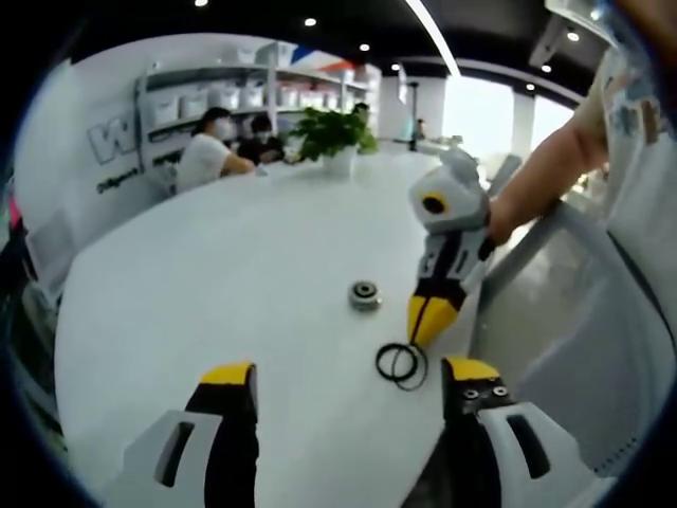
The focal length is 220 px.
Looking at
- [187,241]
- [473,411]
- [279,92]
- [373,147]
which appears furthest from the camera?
[279,92]

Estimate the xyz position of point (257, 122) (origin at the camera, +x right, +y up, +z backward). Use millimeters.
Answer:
(-778, 1217, -1610)

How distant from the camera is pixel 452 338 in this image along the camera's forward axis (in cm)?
24.2

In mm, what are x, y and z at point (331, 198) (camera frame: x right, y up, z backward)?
(-41, 181, -646)

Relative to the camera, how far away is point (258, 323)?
0.264 m

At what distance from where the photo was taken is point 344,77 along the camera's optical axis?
272.9 centimetres

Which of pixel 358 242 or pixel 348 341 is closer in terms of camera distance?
pixel 348 341

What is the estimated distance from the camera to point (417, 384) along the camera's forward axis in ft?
0.646

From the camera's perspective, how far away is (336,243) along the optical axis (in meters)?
0.425

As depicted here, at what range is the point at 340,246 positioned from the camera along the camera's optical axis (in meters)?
0.420

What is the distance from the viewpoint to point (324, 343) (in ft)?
0.796

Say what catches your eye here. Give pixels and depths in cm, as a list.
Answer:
- potted plant (333,131): 76.3 cm
- metal wheel (366,294): 28.3 cm

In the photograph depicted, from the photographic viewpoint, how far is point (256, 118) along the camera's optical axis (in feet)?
5.227

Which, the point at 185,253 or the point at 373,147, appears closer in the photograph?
the point at 185,253

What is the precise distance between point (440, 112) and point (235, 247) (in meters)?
5.518

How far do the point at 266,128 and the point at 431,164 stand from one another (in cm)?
144.1

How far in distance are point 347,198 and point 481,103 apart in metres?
5.314

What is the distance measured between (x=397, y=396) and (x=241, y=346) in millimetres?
182
